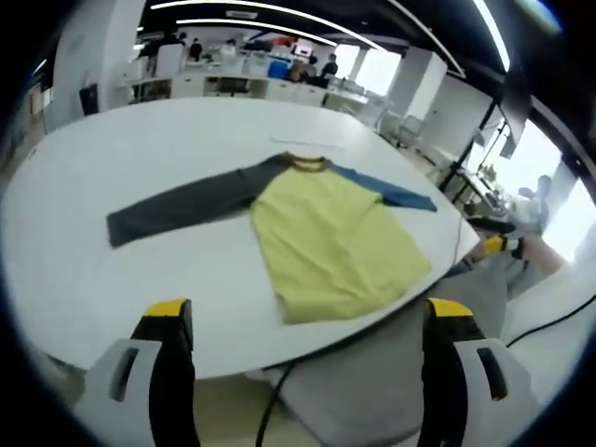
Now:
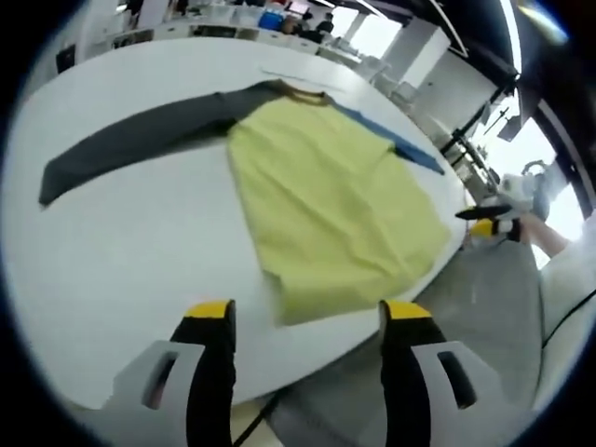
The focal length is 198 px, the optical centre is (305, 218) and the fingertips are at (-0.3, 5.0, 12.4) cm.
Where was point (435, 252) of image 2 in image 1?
[411, 281]
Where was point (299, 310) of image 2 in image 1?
[295, 316]
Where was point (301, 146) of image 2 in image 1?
[302, 212]
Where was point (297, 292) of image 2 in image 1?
[293, 305]
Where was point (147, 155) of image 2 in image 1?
[191, 223]
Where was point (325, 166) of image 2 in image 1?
[319, 225]
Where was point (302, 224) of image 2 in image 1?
[299, 267]
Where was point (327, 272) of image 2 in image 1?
[313, 295]
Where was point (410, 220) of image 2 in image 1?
[387, 259]
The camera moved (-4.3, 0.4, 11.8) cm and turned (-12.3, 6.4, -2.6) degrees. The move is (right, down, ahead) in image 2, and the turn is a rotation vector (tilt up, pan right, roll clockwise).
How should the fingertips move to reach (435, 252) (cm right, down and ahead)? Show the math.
In image 1: (411, 281)
Lens distortion: too large to triangulate
Estimated depth ≈ 26.5 cm
Right of the camera ≈ 20.8 cm
Down from the camera ≈ 5.6 cm
From the fingertips = (right, down, depth) - fingertips = (20.8, 5.6, 26.5) - (-0.3, 5.0, 12.4) = (21.1, 0.6, 14.1) cm
Between the fingers? no
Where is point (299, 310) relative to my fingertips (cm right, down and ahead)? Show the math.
In image 1: (295, 316)
Lens distortion: too large to triangulate
Estimated depth ≈ 14.5 cm
Right of the camera ≈ -0.5 cm
Down from the camera ≈ 7.3 cm
From the fingertips = (right, down, depth) - fingertips = (-0.5, 7.3, 14.5) - (-0.3, 5.0, 12.4) = (-0.2, 2.3, 2.1) cm
Between the fingers? no
